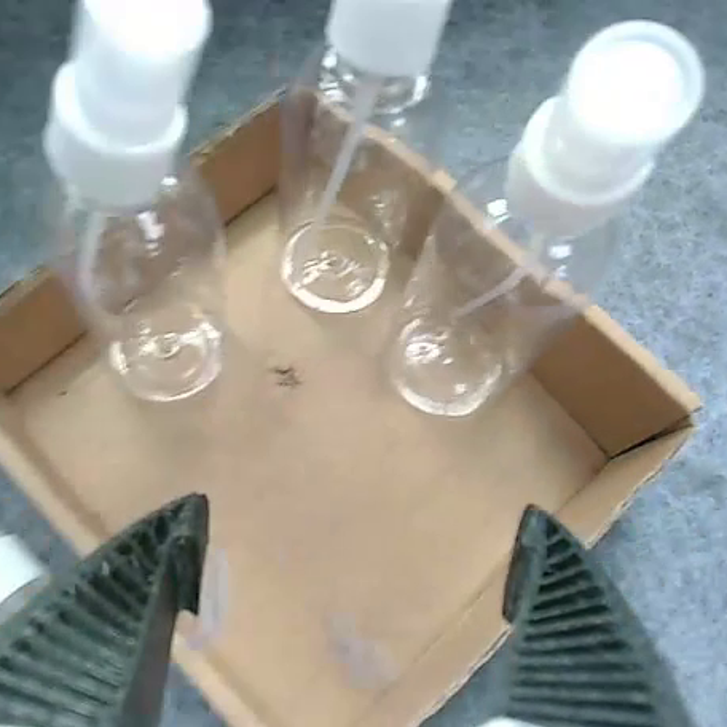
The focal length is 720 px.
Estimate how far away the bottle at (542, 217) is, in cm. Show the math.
Actual size ≈ 3.4 cm
Edges: (472, 175), (611, 258)
Size in pixels = √((611 − 472)² + (258 − 175)²) = 162 px
Distance from the camera = focal length × actual size ÷ size in pixels = 720 × 3.4 ÷ 162 = 15.1 cm
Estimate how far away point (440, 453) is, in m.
0.23
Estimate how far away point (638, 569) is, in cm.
22.7
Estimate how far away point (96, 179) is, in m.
0.13
